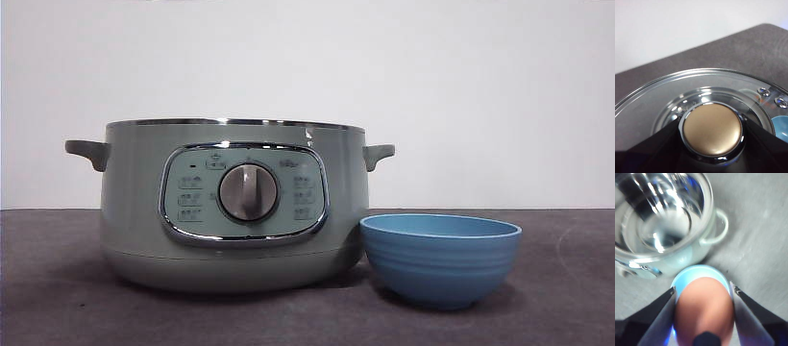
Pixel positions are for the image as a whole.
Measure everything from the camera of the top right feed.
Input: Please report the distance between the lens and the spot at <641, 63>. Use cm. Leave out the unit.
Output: 76.4
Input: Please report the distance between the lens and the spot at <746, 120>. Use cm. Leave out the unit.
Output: 11.5
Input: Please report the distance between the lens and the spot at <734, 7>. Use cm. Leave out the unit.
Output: 85.5
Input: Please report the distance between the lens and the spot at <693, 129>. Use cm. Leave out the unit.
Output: 9.8
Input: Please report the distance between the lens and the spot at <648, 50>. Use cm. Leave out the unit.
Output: 74.6
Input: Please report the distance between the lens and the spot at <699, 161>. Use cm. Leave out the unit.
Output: 8.8
